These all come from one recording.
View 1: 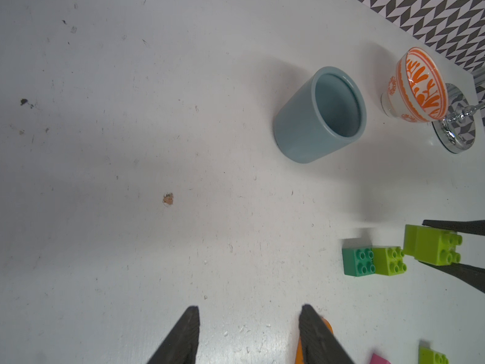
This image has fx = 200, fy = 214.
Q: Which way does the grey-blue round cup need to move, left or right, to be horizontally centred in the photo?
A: left
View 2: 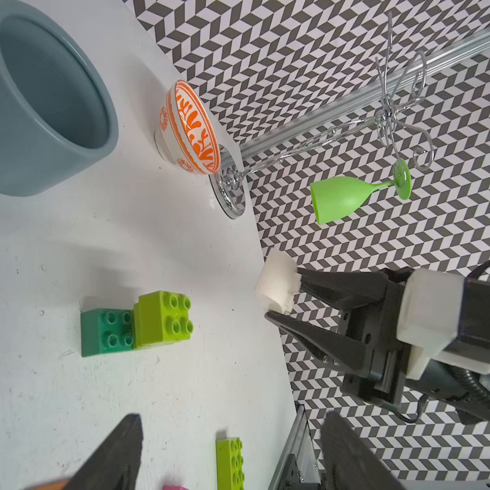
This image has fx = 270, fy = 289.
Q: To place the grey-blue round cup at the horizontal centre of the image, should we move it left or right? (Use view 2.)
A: right
